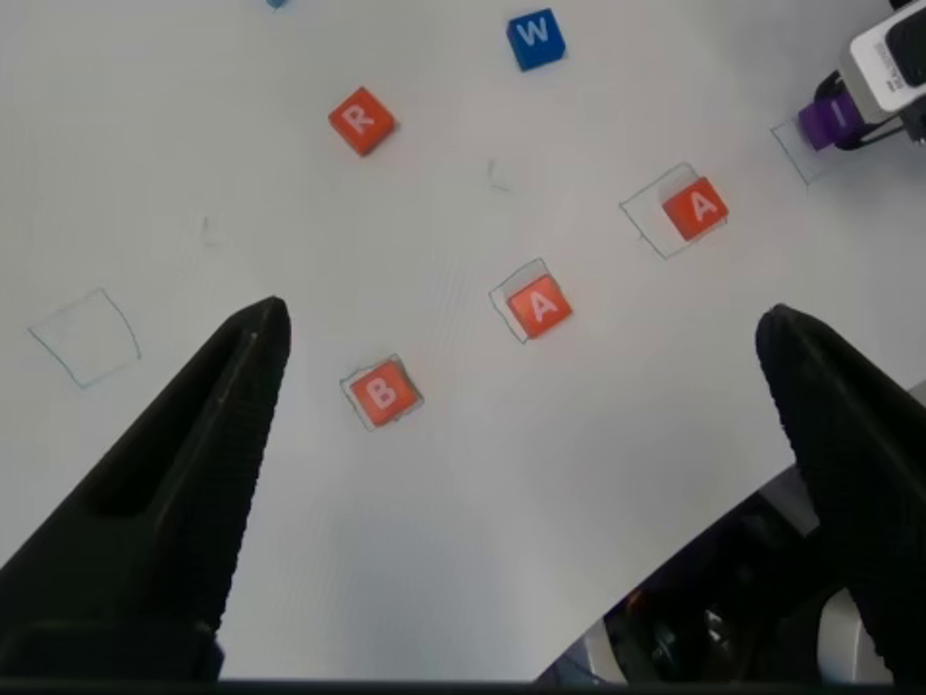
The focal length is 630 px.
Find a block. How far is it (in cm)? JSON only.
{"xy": [535, 37], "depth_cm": 40.4}
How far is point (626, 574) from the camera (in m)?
0.394
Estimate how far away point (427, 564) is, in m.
0.385
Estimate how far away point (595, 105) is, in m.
0.420
